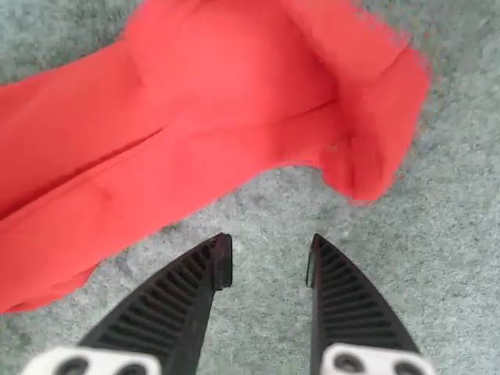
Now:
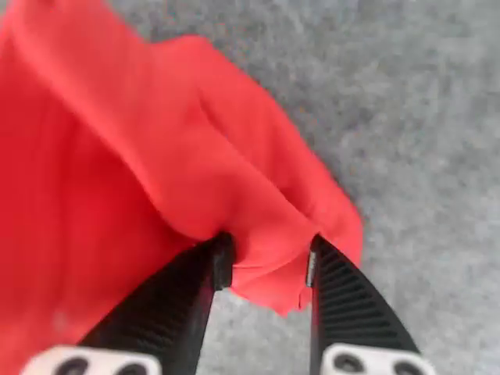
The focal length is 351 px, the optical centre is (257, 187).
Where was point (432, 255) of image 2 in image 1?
[377, 202]
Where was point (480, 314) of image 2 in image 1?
[420, 253]
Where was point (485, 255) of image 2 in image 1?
[415, 201]
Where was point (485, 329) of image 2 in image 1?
[427, 267]
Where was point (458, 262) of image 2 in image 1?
[397, 207]
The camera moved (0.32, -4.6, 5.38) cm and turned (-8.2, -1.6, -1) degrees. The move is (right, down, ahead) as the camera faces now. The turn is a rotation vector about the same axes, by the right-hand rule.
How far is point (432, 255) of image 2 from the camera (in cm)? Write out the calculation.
Same point in image 1: (377, 202)
Lens distortion: small
Corrected for the turn = (377, 202) rotated by (8.2, 1.6, 1) degrees = (389, 154)
Disparity in y = 154 − 255 = -101 px
Pixels from centre = 154 − 187 = -33 px
Depth = (focal length × move down − pixels from centre × move ahead) ÷ disparity = (351 × (-4.6) − (-33) × 5.38) ÷ (-101) = (-1614.6 − (-177.54)) ÷ (-101) = -1437.06 ÷ (-101) = 14.2 cm
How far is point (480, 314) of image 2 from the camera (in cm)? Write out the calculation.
Same point in image 1: (420, 253)
Lens distortion: small
Corrected for the turn = (420, 253) rotated by (8.2, 1.6, 1) degrees = (428, 205)
Disparity in y = 205 − 314 = -109 px
Pixels from centre = 205 − 187 = 18 px
Depth = (focal length × move down − pixels from centre × move ahead) ÷ disparity = (351 × (-4.6) − 18 × 5.38) ÷ (-109) = (-1614.6 − 96.84) ÷ (-109) = -1711.44 ÷ (-109) = 15.7 cm
